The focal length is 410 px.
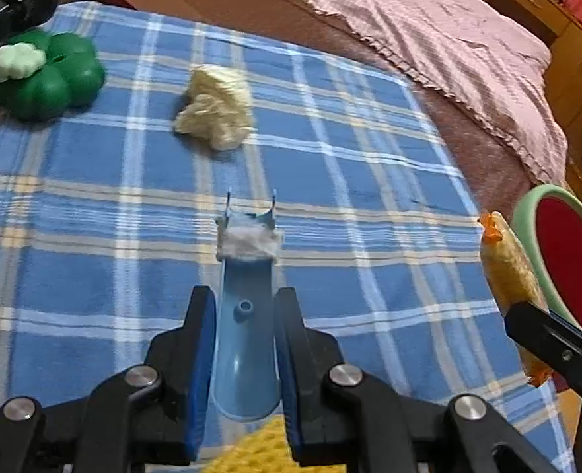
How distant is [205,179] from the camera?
26.4 centimetres

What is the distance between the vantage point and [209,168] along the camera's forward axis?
270 mm

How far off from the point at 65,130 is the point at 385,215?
0.244m

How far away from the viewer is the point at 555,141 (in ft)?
2.512

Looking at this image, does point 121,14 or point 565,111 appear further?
point 565,111

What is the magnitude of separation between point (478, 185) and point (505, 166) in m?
0.074

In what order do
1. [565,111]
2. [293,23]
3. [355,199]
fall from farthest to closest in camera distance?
[565,111], [293,23], [355,199]

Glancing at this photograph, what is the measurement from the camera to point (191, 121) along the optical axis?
0.882ft

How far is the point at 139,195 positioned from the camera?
9.24 inches

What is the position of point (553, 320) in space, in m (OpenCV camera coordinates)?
(0.121, 0.041, 0.156)

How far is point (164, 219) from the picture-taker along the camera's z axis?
233 mm

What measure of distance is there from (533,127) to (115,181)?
0.839 m

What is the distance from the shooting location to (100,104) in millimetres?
262

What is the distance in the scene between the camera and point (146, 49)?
1.044ft

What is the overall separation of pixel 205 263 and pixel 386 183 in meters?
0.179

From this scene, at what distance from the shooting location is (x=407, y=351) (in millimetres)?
249

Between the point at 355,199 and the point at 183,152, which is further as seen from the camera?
the point at 355,199

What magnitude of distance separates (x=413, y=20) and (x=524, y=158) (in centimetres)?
41.0

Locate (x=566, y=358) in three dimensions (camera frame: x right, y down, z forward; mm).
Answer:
(119, 55, 139)

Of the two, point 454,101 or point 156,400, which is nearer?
point 156,400

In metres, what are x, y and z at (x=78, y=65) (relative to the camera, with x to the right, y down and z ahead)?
(-0.150, -0.119, 0.240)

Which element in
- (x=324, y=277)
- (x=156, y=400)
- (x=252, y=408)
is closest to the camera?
(x=156, y=400)

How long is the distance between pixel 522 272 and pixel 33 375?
232 millimetres
